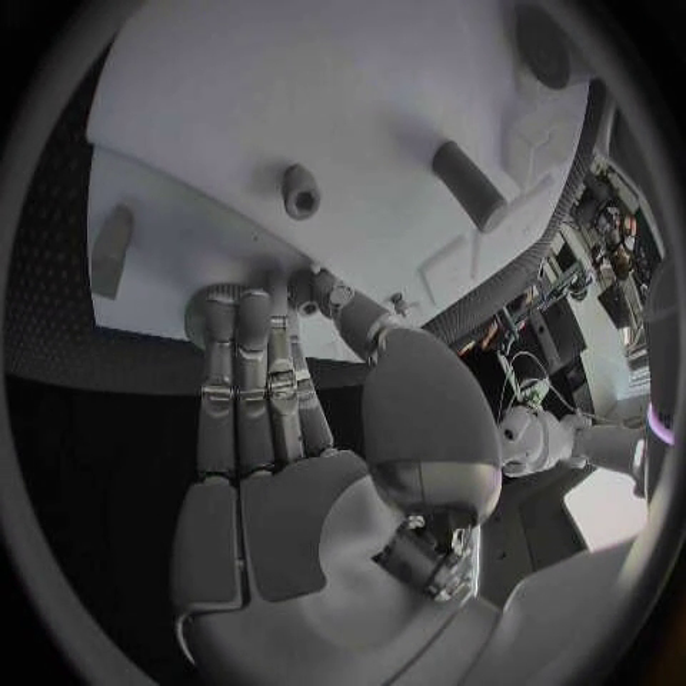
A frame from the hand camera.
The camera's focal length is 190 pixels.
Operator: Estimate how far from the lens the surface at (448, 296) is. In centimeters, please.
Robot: Roughly 23.6 cm
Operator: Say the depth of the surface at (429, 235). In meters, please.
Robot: Roughly 0.125 m
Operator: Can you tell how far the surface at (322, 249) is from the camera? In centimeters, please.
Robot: Roughly 10.0 cm
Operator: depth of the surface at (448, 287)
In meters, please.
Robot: Roughly 0.212 m
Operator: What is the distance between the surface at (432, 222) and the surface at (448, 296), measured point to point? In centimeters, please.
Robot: Roughly 15.1 cm
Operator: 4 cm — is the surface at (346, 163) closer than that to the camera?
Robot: No
